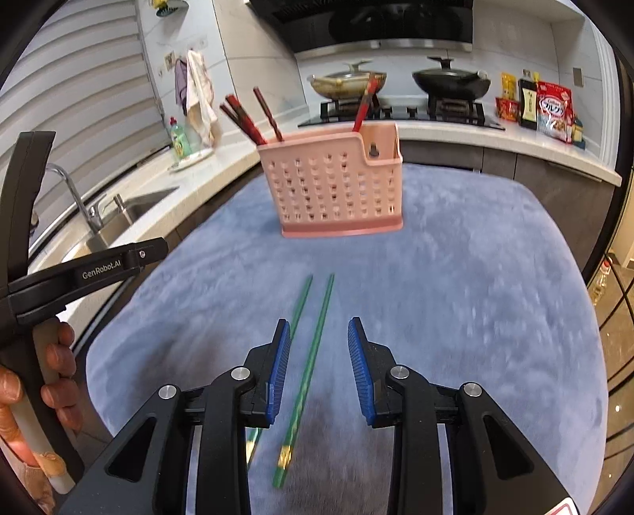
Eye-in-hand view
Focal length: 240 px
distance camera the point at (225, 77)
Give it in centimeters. About 66.0 cm.
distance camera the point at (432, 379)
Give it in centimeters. About 18.3 cm.
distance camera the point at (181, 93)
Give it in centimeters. About 68.2 cm.
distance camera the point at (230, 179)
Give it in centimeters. About 59.9 cm.
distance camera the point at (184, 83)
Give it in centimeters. About 65.7 cm.
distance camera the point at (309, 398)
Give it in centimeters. About 19.4 cm.
